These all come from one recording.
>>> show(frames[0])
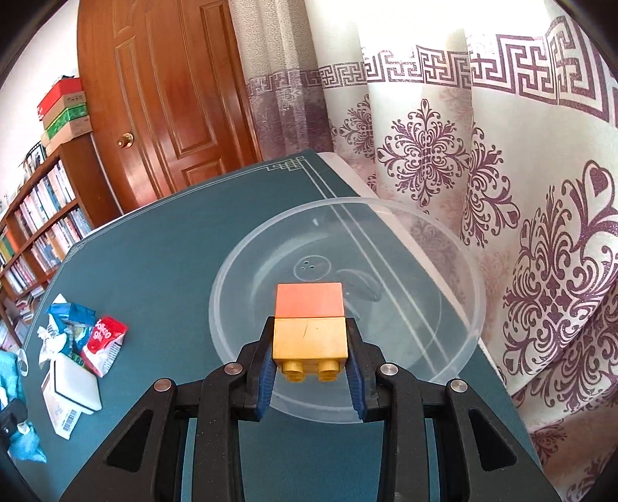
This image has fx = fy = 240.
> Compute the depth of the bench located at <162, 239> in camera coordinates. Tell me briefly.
13.5 in from the camera.
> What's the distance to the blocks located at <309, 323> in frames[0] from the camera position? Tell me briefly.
That's 3.9 in.
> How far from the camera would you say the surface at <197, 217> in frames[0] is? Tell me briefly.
It's roughly 14.7 in from the lens.
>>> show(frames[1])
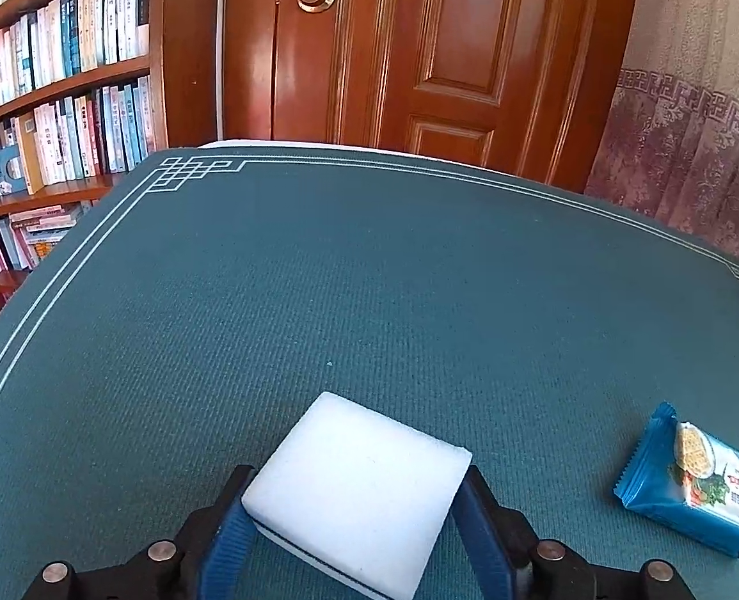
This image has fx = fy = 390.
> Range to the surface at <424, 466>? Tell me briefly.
The camera is 3.9 in from the surface at <424, 466>.
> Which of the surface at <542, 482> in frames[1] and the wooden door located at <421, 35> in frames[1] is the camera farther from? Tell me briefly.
I think the wooden door located at <421, 35> in frames[1].
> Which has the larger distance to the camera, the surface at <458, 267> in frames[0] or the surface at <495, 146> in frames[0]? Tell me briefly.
The surface at <458, 267> in frames[0] sits farther back.
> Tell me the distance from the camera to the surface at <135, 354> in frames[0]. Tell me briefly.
7.3 in.
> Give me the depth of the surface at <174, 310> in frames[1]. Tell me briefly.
Approximately 6.9 in.
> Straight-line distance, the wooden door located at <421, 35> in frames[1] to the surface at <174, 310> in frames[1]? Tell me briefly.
Straight line: 30.5 in.
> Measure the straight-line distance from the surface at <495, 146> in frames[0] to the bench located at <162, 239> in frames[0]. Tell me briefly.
~17.7 in
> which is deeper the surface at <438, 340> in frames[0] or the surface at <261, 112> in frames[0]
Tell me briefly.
The surface at <261, 112> in frames[0] is farther.
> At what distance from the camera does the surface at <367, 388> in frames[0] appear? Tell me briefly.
Somewhere near 2.8 in.
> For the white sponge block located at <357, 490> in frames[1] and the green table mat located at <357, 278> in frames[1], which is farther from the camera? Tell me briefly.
The more distant is the green table mat.
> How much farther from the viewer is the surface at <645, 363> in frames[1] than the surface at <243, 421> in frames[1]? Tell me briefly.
By about 2.0 in.
